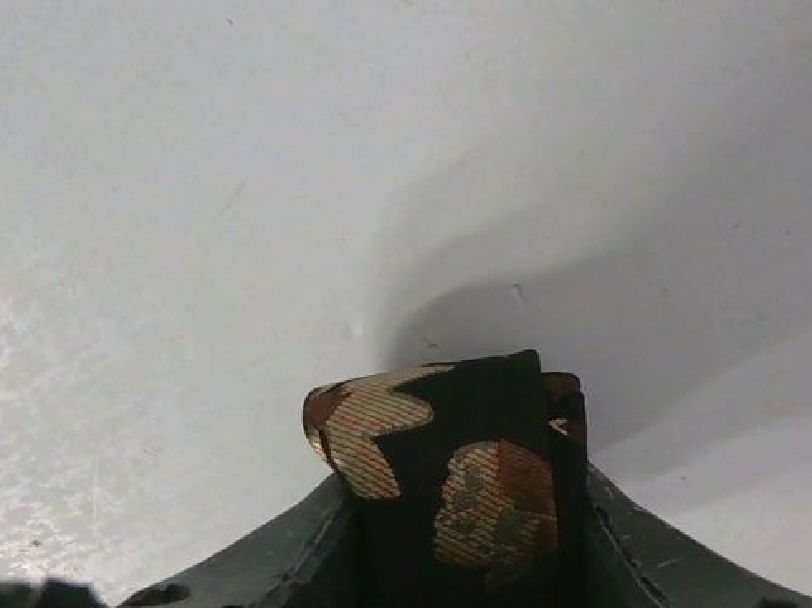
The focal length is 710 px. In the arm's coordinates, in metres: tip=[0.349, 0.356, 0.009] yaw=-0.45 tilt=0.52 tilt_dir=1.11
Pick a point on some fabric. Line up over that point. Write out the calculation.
Fabric: pixel (448, 440)
Where the gripper would land: (463, 456)
Error right in the picture ≈ -0.001 m
Error up in the picture ≈ 0.021 m
Picture right, in the arm's axes = (cos(yaw), sin(yaw)) = (cos(-0.45), sin(-0.45)) = (0.900, -0.435)
Picture up, in the arm's axes = (-sin(yaw), cos(yaw)) = (0.435, 0.900)
Move = error right * picture right + error up * picture up = -0.001 * (0.900, -0.435) + 0.021 * (0.435, 0.900) = (0.008, 0.019) m
Goal = tip + move = (0.349, 0.356) + (0.008, 0.019) = (0.357, 0.375) m
Length of the move = sqrt(0.008^2 + 0.019^2) = 0.021 m
Lined up before moving (within 0.02 m)? 0.021 >= 0.02, so no
